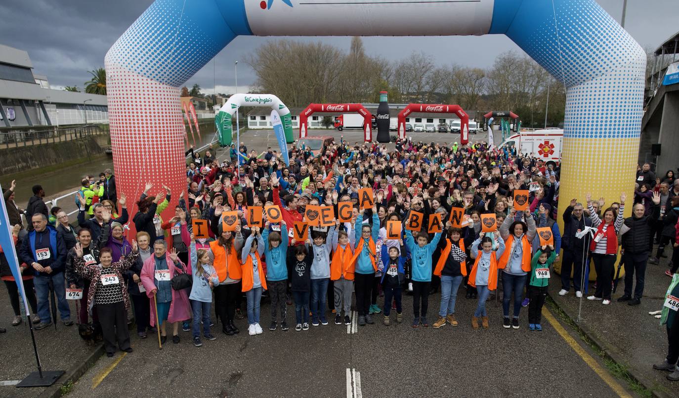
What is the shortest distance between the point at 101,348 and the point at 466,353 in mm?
5007

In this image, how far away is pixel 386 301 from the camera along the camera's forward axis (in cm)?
674

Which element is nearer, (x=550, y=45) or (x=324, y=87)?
(x=550, y=45)

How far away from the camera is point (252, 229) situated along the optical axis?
6.36 meters

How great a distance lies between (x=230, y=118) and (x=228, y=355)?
14639 millimetres

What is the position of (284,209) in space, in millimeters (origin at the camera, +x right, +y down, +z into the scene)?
(-984, 190, 7762)

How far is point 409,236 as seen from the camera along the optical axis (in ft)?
21.8

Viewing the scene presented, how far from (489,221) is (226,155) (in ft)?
87.6

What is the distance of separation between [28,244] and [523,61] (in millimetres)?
74236

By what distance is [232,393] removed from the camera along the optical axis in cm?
507

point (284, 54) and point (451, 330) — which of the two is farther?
point (284, 54)

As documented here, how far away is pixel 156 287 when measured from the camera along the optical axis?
236 inches

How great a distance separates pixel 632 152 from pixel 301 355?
711 cm

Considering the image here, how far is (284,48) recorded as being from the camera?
67.6m

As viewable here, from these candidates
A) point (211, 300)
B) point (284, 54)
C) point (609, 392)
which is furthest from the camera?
point (284, 54)

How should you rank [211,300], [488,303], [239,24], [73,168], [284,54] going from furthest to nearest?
1. [284,54]
2. [73,168]
3. [239,24]
4. [488,303]
5. [211,300]

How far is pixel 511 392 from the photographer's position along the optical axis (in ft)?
16.5

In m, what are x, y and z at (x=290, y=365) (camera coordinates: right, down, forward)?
(-0.64, 2.16, 5.66)

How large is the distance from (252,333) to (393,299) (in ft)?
8.64

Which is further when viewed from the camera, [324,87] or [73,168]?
[324,87]

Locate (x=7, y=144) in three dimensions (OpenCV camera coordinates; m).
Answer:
(-17.17, -2.80, 22.47)

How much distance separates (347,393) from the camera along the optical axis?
5027 millimetres

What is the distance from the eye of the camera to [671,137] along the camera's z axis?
59.7 feet
